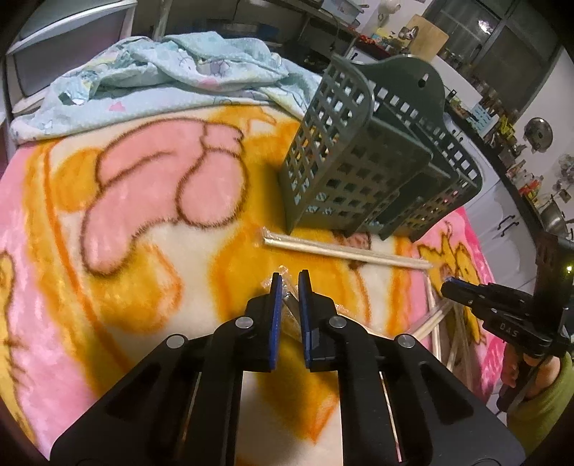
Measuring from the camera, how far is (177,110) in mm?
201

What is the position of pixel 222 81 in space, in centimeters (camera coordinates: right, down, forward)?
(-8.0, -18.2, 22.2)

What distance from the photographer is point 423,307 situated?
18.9 centimetres

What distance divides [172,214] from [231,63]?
23.4cm

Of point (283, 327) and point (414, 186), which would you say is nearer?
point (283, 327)

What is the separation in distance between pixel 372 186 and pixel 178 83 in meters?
0.268

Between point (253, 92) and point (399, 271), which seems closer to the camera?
point (399, 271)

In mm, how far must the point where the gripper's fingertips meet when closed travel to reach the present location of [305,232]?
60

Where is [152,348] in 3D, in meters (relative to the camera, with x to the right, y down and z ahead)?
(-0.074, 0.067, 0.093)

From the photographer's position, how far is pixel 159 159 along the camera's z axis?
0.524ft

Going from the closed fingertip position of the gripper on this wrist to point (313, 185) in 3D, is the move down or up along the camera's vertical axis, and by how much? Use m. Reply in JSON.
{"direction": "up", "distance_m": 0.063}

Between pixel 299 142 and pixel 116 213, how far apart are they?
0.489 feet

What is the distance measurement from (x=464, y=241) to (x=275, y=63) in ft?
1.498

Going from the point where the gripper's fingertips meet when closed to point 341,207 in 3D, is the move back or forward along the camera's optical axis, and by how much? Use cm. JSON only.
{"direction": "forward", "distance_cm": 3.2}

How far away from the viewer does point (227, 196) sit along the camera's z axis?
0.168m

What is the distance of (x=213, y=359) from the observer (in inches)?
2.27

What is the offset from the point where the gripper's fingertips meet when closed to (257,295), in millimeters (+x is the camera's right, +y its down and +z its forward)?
(-19, 8, 6)

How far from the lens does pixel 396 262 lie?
19.7 centimetres

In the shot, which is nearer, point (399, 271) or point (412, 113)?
point (412, 113)

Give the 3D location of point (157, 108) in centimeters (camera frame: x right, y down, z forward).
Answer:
(-14.1, -13.2, 18.6)

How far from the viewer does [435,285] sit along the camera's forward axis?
21.7 cm

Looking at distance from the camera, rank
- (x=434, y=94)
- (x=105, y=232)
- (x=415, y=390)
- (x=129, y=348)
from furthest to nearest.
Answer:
(x=434, y=94) > (x=105, y=232) > (x=129, y=348) > (x=415, y=390)

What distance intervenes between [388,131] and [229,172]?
0.131 m

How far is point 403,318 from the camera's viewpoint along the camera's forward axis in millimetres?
171

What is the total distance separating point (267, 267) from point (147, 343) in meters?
0.094

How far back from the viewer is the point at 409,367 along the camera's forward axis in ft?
0.167

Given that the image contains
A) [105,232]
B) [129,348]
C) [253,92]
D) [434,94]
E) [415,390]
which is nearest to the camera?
[415,390]
